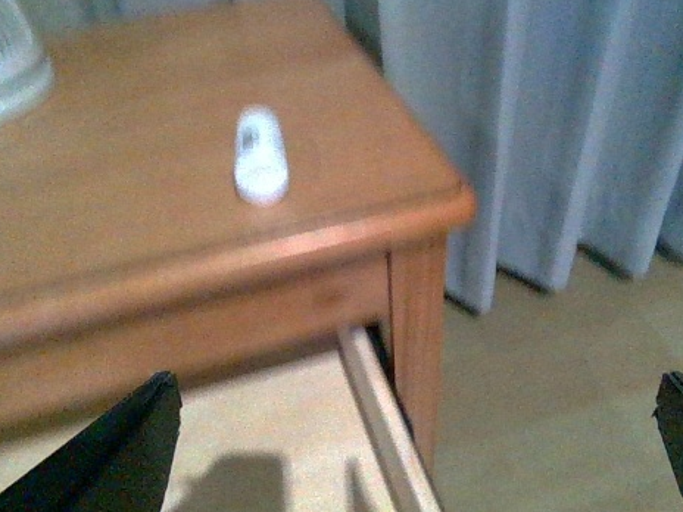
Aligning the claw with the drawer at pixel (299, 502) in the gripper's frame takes 57 mm left and 289 mm down.
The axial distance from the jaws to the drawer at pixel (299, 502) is 201 mm.
